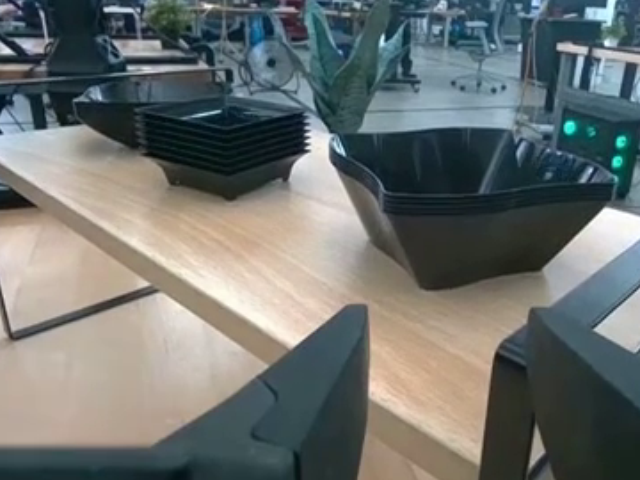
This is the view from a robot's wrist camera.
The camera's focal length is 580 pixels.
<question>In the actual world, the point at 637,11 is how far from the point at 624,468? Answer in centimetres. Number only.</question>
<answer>316.6</answer>
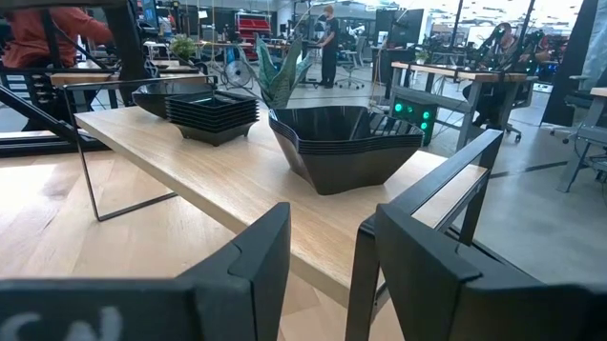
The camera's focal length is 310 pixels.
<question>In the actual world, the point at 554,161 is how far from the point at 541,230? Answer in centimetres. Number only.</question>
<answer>140.6</answer>
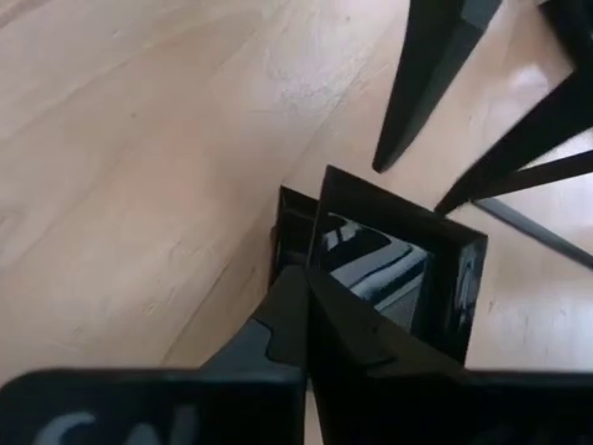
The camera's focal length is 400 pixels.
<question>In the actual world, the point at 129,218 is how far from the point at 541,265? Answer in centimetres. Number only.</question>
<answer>29.3</answer>
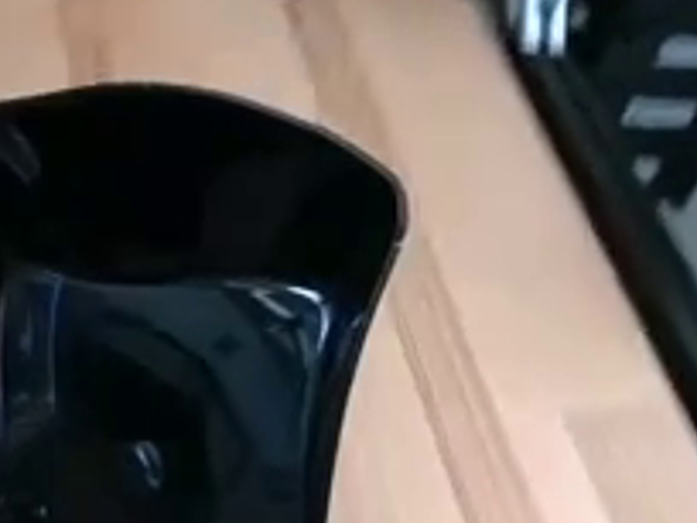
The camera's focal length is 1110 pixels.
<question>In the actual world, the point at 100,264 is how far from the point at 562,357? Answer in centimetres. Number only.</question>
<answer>25.9</answer>
